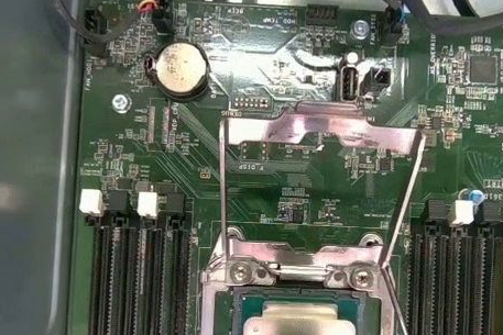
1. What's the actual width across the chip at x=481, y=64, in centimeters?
Around 1 cm
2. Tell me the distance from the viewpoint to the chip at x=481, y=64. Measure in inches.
Around 7 in
